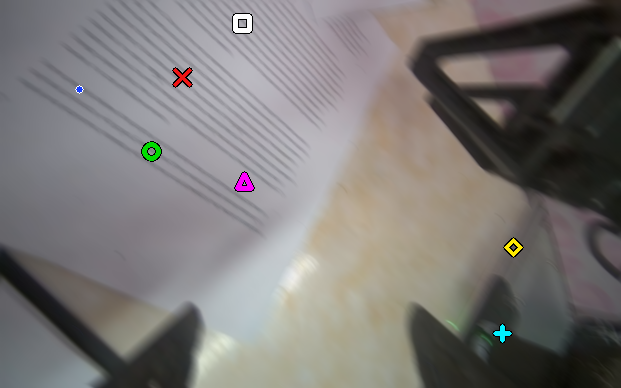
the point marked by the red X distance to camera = 13.9 centimetres
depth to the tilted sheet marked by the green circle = 13.0 centimetres
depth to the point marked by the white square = 15.9 centimetres
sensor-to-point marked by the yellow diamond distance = 35.1 centimetres
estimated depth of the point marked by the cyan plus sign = 26.3 centimetres
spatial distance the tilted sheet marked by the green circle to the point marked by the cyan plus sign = 40.3 centimetres
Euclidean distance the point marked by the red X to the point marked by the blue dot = 5.1 centimetres
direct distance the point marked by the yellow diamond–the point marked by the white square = 47.6 centimetres
